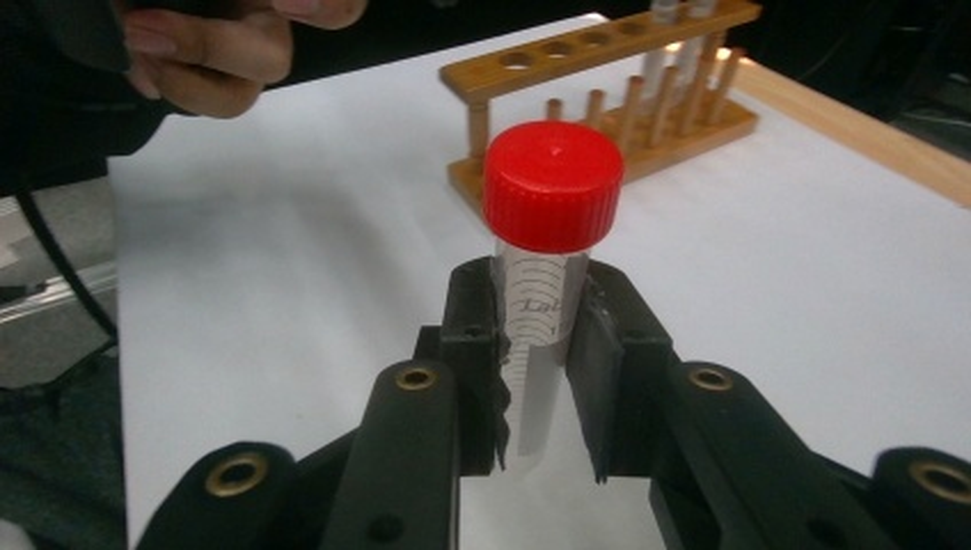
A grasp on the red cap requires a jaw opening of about 16 mm.
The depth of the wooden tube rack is 365 mm.
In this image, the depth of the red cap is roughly 62 mm.
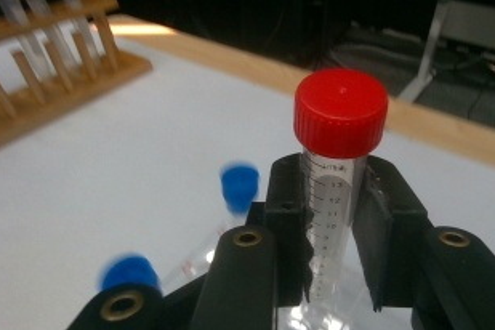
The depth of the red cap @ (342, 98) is 66 mm.
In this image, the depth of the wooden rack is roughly 354 mm.
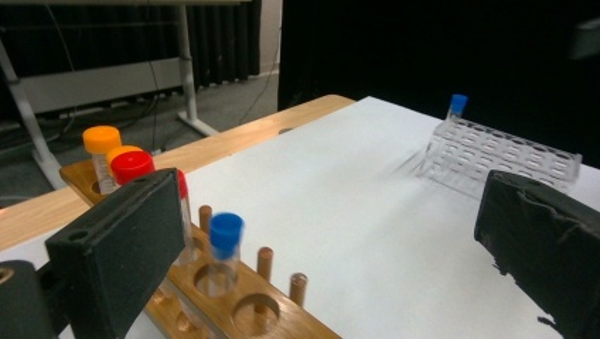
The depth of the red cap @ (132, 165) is 162 mm.
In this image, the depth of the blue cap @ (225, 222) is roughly 151 mm.
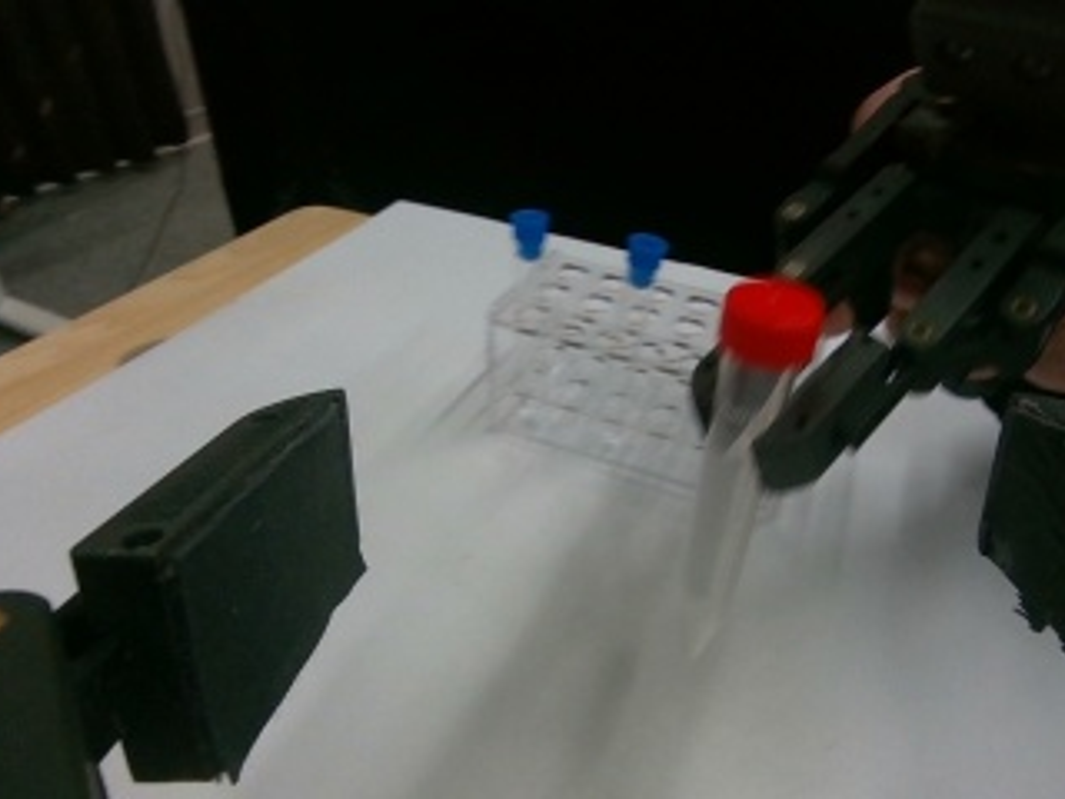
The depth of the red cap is 149 mm.
